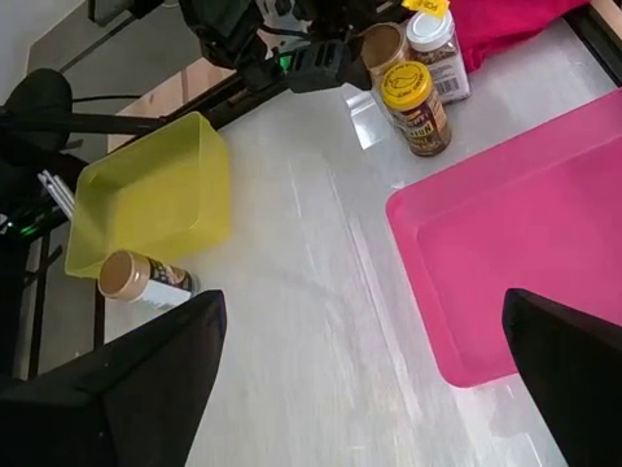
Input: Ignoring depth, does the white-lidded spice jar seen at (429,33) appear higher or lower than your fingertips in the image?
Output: higher
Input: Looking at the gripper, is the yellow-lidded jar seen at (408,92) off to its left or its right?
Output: right
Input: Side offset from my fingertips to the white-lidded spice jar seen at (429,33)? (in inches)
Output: right: 3.4 in
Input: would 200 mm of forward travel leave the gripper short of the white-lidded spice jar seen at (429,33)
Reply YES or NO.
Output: YES
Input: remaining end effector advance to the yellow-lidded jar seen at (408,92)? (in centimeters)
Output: about 31.9 cm
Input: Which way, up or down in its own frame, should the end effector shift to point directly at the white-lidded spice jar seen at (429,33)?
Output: up
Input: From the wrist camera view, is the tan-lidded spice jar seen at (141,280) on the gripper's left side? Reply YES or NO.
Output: YES
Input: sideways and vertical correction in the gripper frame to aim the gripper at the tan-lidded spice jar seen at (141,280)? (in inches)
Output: left: 8.8 in, down: 6.3 in
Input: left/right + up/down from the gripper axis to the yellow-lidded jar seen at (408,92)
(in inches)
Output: right: 2.5 in, up: 1.7 in
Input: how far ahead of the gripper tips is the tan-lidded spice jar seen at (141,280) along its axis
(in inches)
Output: about 13.1 in
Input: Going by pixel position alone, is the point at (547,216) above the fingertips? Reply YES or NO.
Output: YES
